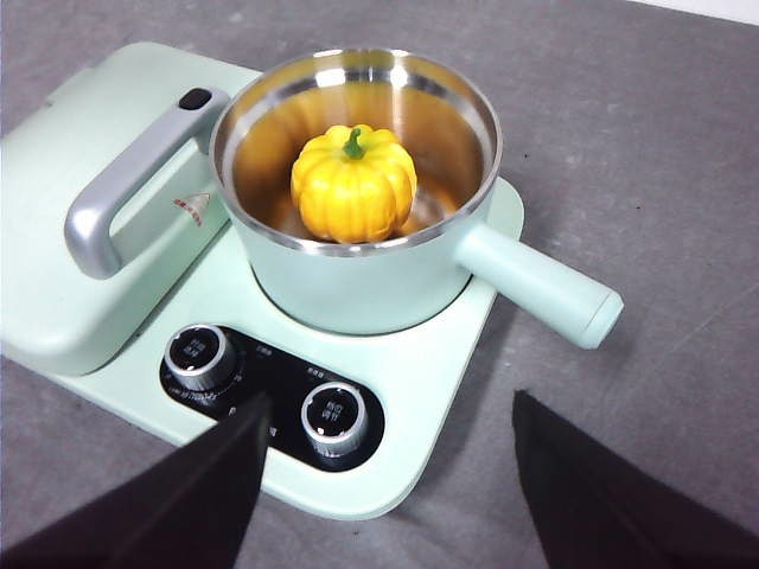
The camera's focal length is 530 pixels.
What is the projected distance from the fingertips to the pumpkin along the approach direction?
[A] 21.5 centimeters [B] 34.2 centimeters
A
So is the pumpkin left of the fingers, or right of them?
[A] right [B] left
B
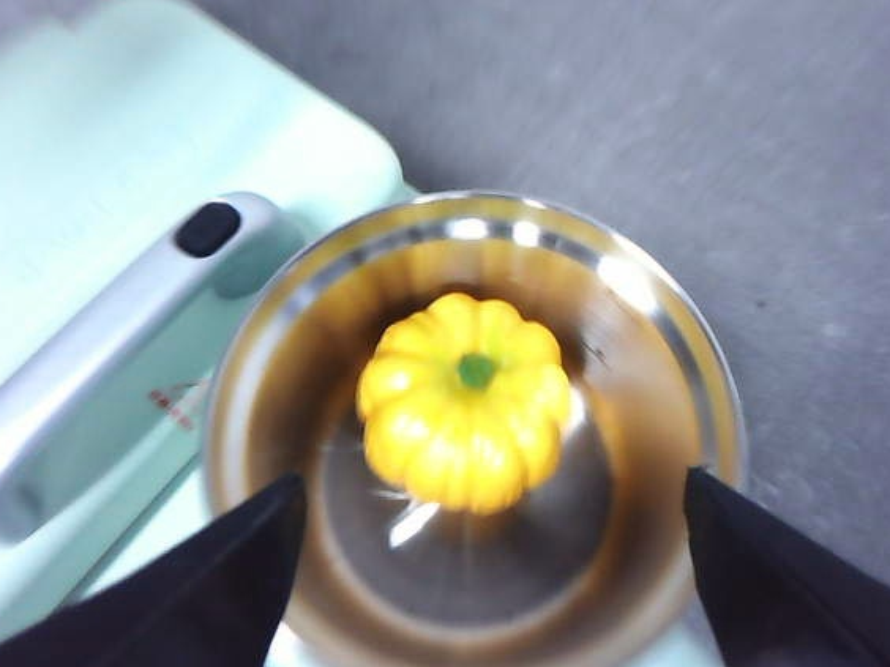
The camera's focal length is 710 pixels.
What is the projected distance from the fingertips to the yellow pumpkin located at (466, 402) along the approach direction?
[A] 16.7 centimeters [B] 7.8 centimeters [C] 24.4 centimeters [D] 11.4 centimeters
D
